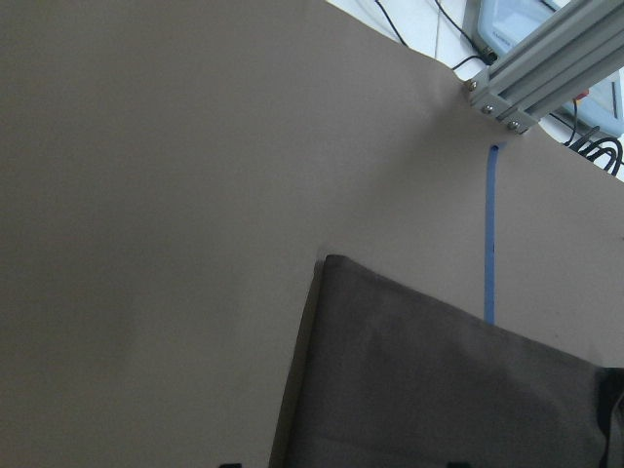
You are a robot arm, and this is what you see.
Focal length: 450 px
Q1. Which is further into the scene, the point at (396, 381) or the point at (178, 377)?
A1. the point at (396, 381)

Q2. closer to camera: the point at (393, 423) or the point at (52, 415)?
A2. The point at (52, 415), by the look of it.

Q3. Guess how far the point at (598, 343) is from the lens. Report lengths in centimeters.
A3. Somewhere near 38.5 cm.

